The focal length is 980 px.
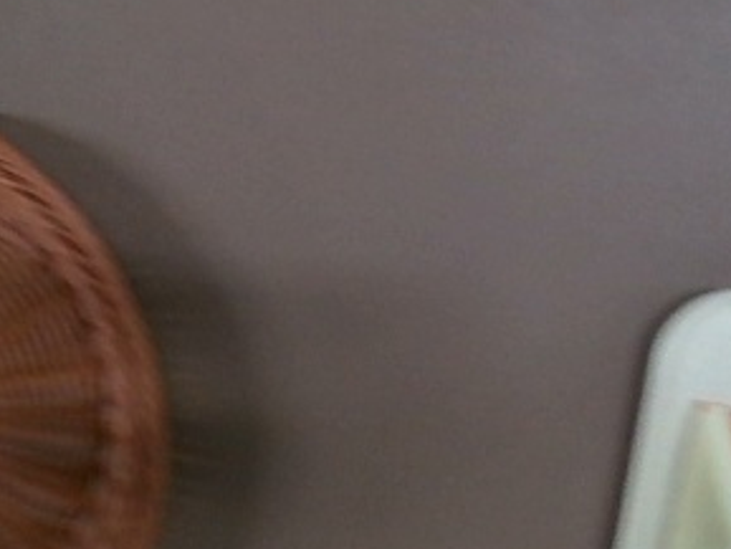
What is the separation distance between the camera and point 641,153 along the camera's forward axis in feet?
1.37

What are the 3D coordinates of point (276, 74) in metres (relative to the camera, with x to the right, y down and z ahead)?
(-0.039, -0.087, 0.425)

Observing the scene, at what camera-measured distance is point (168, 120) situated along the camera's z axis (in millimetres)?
431

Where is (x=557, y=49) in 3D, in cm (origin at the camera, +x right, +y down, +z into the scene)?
(7.9, -9.4, 41.5)

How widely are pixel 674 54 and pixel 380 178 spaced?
0.425 ft

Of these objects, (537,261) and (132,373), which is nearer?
(132,373)

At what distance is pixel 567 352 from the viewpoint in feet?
1.42

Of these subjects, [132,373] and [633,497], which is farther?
[633,497]

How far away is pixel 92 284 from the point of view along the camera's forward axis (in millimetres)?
390

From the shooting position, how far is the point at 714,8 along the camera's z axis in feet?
1.34

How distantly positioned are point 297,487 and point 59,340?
12.8 centimetres

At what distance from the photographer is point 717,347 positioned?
1.394ft

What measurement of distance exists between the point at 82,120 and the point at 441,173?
0.534 ft

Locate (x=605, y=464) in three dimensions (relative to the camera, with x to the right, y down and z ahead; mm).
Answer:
(103, 82, 440)

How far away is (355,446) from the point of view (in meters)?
0.45

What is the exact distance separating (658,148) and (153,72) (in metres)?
0.22

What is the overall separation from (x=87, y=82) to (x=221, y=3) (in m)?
0.07

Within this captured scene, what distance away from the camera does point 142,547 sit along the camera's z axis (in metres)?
0.41

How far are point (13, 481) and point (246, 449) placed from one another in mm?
111

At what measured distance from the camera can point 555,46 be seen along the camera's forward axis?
16.33 inches
